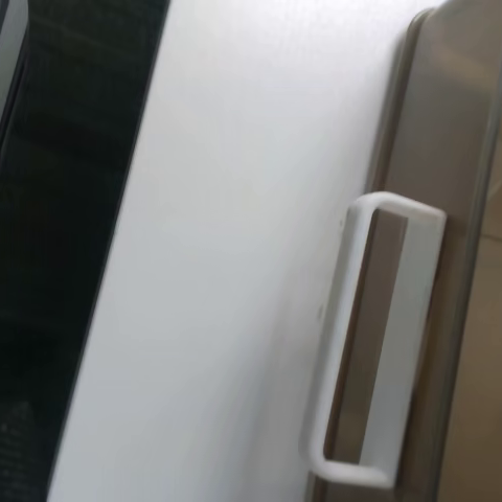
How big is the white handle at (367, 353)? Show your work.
Physical size ≈ 10.1 cm
Endpoints: (343, 482), (398, 196)
Size in pixels = √((398 - 343)² + (482 - 196)²) = 291 px
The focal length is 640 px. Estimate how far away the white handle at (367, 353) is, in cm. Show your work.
Distance = focal length × physical size / size in pixels = 640 × 10.1 / 291 = 22.2 cm
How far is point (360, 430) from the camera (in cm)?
23.8
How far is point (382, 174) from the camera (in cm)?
28.8
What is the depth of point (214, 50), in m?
0.273
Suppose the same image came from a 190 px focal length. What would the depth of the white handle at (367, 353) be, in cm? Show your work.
Distance = focal length × physical size / size in pixels = 190 × 10.1 / 291 = 6.6 cm
